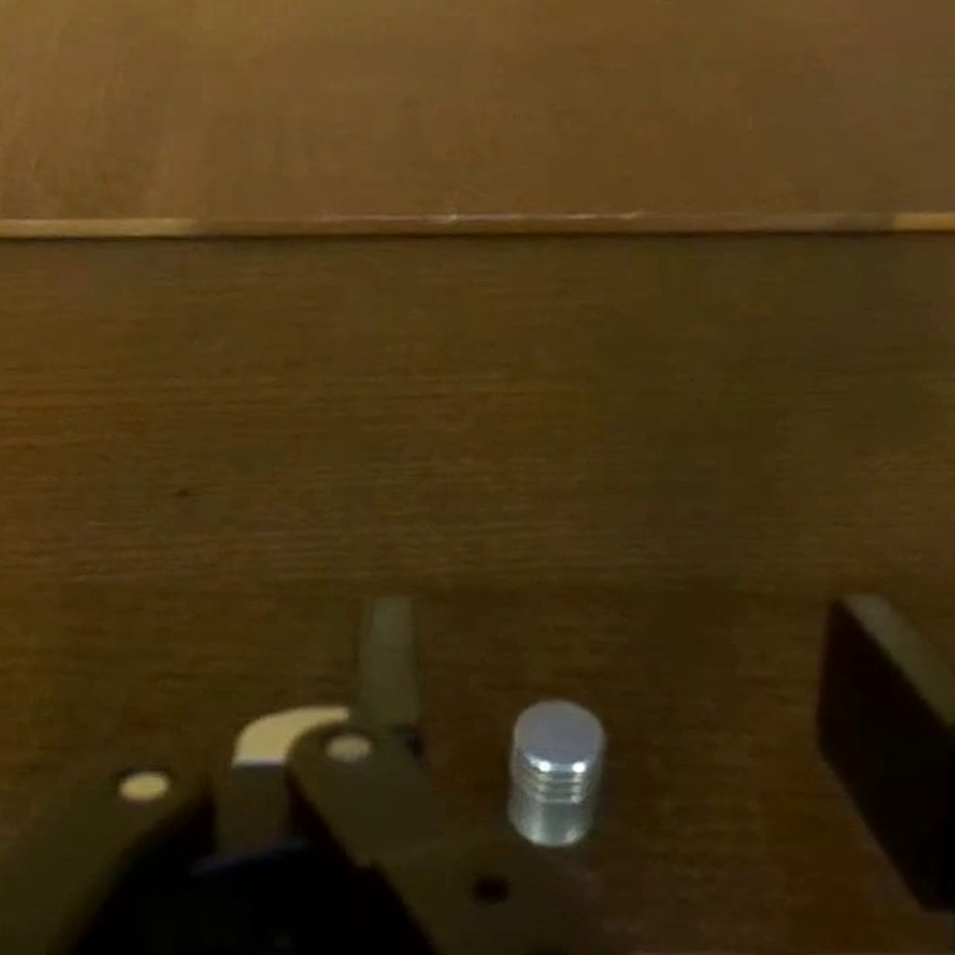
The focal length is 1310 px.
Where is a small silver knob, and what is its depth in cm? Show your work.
Pixel: (558, 771)
Edge pixels: (509, 769), (600, 779)
Span in the image = √((600 - 509)² + (779 - 769)²) = 92 px
Physical span ≈ 1.1 cm
Distance = focal length × physical span / span in the image = 1310 × 1.1 / 92 = 15.7 cm
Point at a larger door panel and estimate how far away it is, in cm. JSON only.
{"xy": [660, 51], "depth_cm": 38.3}
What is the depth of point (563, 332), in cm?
26.8
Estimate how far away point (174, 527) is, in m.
0.222
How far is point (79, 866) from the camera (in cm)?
10.5
